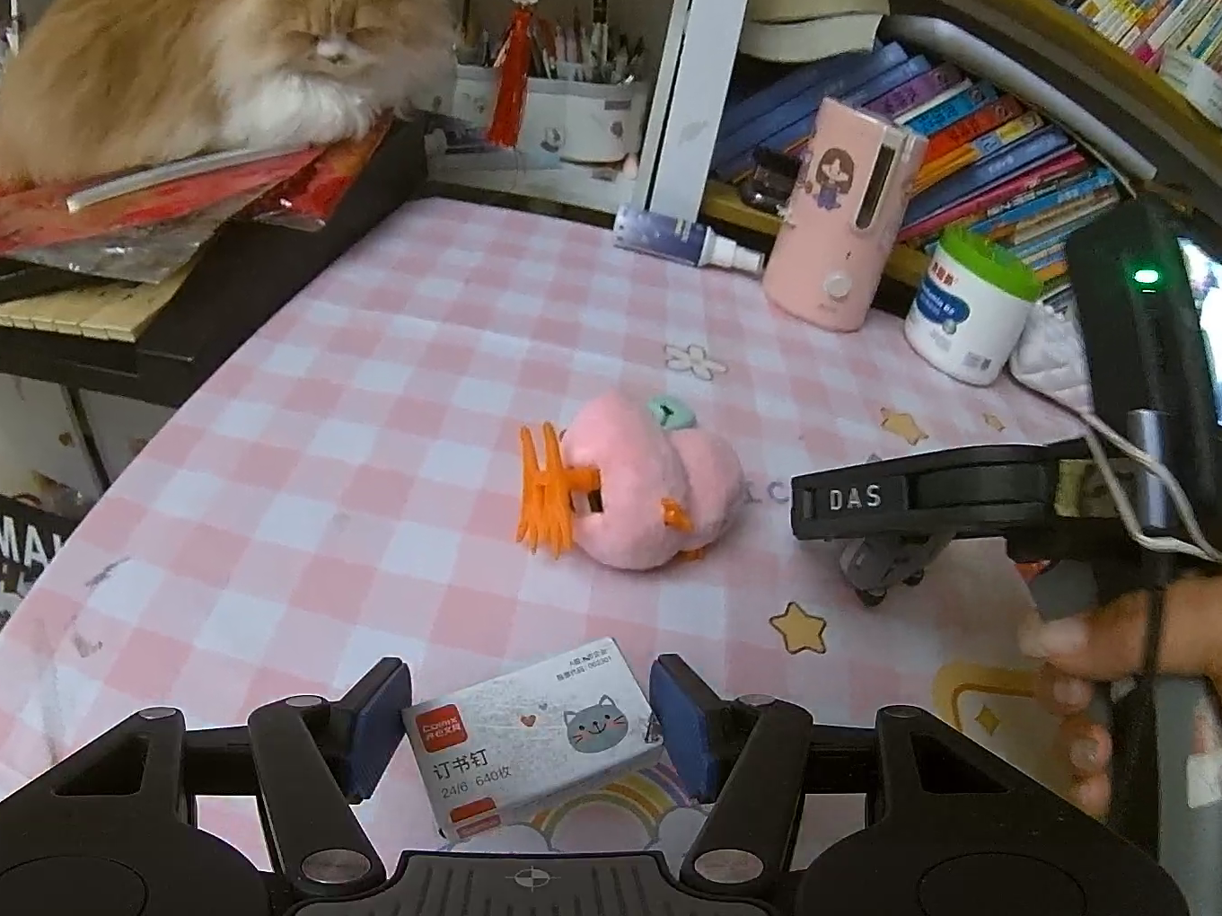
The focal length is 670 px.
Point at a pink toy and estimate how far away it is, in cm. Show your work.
Location: (639, 494)
Endpoints: (627, 569), (633, 402)
Size in the image = √((633 − 627)² + (569 − 402)²) = 167 px
Actual size ≈ 6.0 cm
Depth = focal length × actual size ÷ size in the image = 670 × 6.0 ÷ 167 = 24.1 cm
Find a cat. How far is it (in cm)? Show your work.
Location: (594, 729)
Endpoints: (568, 738), (624, 714)
Size in the image = √((624 − 568)² + (738 − 714)²) = 61 px
Actual size ≈ 1.2 cm
Depth = focal length × actual size ÷ size in the image = 670 × 1.2 ÷ 61 = 13.2 cm
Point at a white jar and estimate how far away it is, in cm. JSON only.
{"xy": [979, 292], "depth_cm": 38.7}
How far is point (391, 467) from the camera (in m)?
0.28
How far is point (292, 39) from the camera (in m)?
0.34
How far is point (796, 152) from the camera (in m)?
0.50
